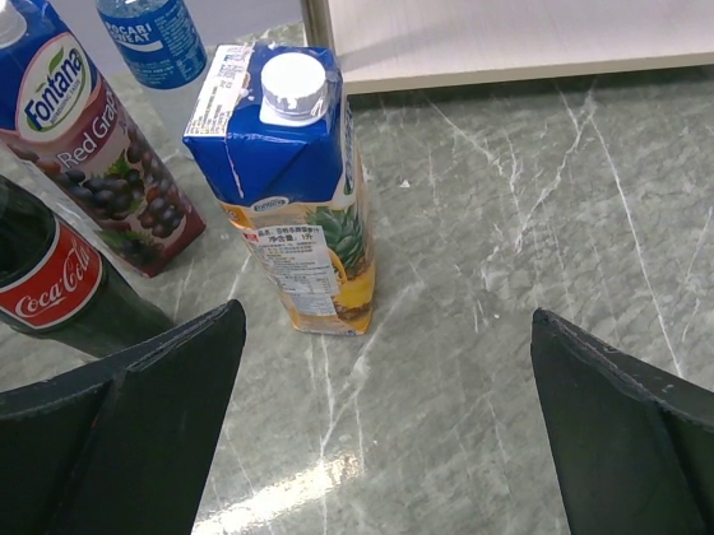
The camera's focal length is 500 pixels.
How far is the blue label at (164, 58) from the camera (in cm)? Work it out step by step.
Actual size ≈ 6.1 cm
Edges: (144, 15), (178, 86)
Size in pixels = √((178 − 144)² + (86 − 15)²) = 79 px
Distance from the camera = focal length × actual size / size in pixels = 500 × 6.1 / 79 = 38.6 cm
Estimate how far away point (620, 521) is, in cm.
8.7
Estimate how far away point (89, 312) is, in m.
0.30
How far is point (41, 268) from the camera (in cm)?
25.7
